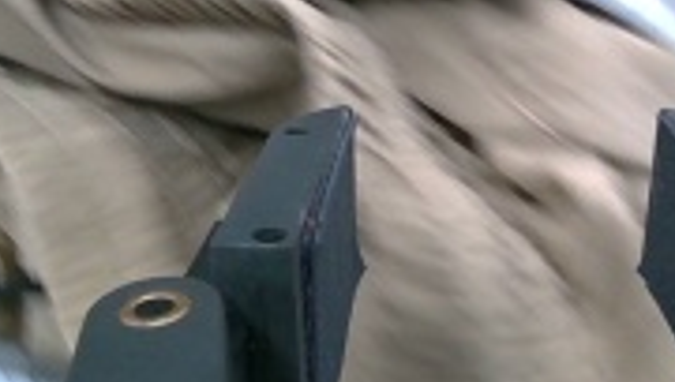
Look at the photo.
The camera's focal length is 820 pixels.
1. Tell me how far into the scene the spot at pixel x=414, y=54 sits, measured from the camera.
Its depth is about 8.3 inches.
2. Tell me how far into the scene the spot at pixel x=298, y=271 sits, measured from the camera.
Its depth is about 3.1 inches.
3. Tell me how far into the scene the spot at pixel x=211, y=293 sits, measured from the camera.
Its depth is about 3.0 inches.
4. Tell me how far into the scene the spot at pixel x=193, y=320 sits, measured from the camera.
Its depth is about 2.9 inches.
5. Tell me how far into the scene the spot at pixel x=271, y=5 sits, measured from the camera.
Its depth is about 7.9 inches.
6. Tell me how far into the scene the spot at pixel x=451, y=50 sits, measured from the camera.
Its depth is about 8.3 inches.
